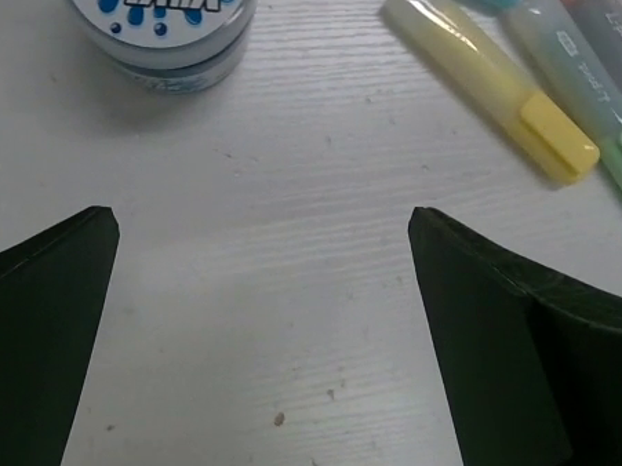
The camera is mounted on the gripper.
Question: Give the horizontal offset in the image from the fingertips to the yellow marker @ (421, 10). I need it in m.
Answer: right by 0.067 metres

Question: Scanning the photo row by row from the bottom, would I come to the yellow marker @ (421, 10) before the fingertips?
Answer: no

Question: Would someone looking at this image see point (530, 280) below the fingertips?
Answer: yes

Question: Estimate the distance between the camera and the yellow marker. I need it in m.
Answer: approximately 0.235 metres

